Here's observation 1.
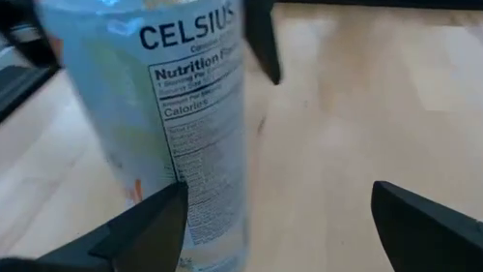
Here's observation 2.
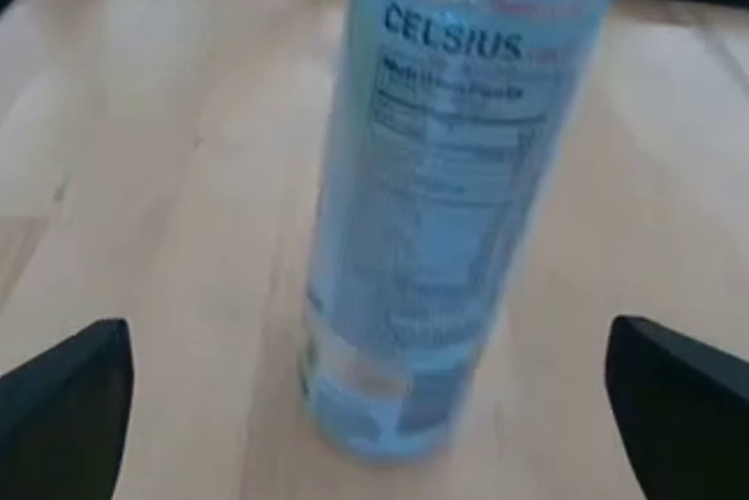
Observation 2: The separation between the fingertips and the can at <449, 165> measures 7 centimetres.
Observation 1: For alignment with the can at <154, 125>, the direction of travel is left.
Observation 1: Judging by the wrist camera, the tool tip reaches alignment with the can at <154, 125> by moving up.
